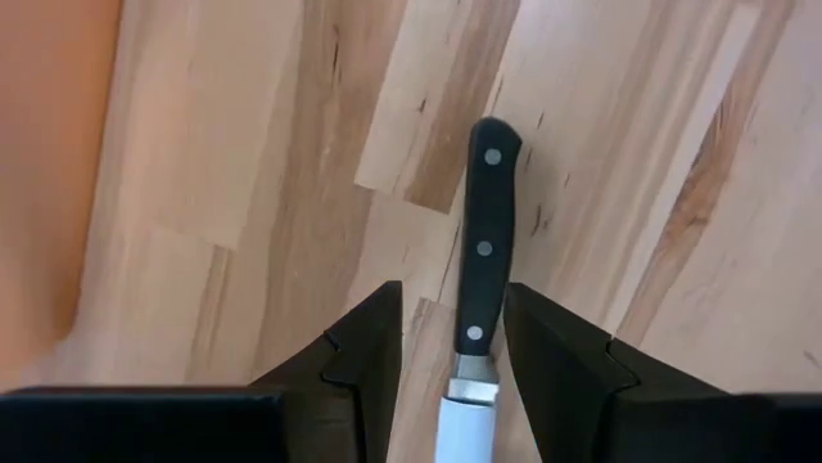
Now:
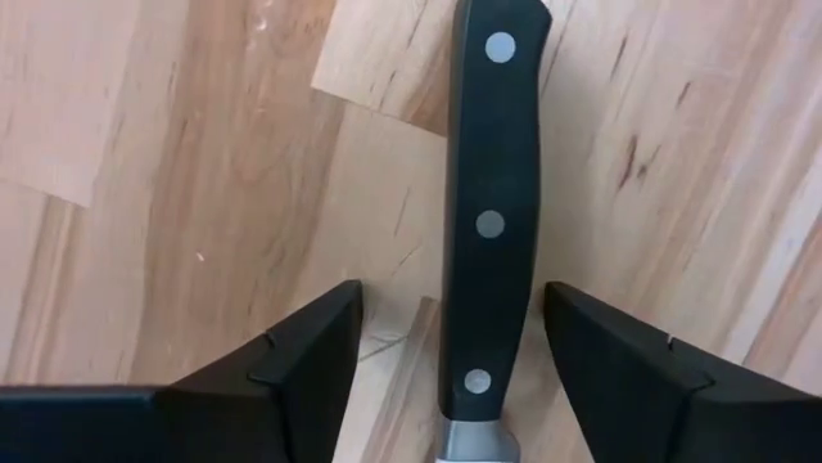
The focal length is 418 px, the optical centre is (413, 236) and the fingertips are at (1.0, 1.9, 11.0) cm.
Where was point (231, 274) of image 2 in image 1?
[312, 286]
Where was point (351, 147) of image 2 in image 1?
[376, 216]
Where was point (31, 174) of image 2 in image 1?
[208, 234]
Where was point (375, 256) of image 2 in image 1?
[392, 275]
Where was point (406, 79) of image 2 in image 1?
[406, 178]
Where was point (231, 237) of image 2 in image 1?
[312, 267]
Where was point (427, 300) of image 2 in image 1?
[422, 299]
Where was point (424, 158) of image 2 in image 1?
[419, 221]
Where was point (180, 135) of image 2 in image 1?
[285, 212]
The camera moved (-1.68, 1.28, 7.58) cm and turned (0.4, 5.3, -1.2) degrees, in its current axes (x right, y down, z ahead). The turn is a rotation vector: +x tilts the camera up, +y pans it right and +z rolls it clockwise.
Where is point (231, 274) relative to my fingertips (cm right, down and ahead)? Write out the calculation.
Same point in image 1: (312, 286)
Lens distortion: small
With the camera's turn undone = (312, 286) rotated by (-0.4, -5.3, 1.2) degrees = (269, 288)
Disparity in x = 269 - 231 = 38 px
Pixels from centre = 269 - 413 = -144 px
Depth = (focal length × move right - pixels from centre × move ahead) / disparity = (418 × (-1.68) - (-144) × 7.58) / 38 = (-702.24 - (-1091.52)) / 38 = 389.28 / 38 = 10.2 cm
Right of the camera = (x - centre x) × depth / focal length = (231 - 413) × 10.2 / 418 = -4.4 cm
Down from the camera = (y - centre y) × depth / focal length = (274 - 236) × 10.2 / 418 = 0.9 cm
From the fingertips = (right, down, depth) - fingertips = (-4.4, 0.9, 10.2) - (1.0, 1.9, 11.0) = (-5.4, -1.0, -0.8) cm
Would closing now pinch that exact spot? no
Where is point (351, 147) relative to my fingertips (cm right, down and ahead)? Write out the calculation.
Same point in image 1: (376, 216)
Lens distortion: small
With the camera's turn undone = (376, 216) rotated by (-0.4, -5.3, 1.2) degrees = (337, 218)
Disparity in y = 218 - 147 = 71 px
Pixels from centre = 218 - 236 = -18 px
Depth = (focal length × move down - pixels from centre × move ahead) / disparity = (418 × 1.28 - (-18) × 7.58) / 71 = (535.04 - (-136.44)) / 71 = 671.48 / 71 = 9.5 cm
Right of the camera = (x - centre x) × depth / focal length = (351 - 413) × 9.5 / 418 = -1.4 cm
Down from the camera = (y - centre y) × depth / focal length = (147 - 236) × 9.5 / 418 = -2.0 cm
From the fingertips = (right, down, depth) - fingertips = (-1.4, -2.0, 9.5) - (1.0, 1.9, 11.0) = (-2.4, -3.9, -1.5) cm
Would closing now pinch that exact spot? no
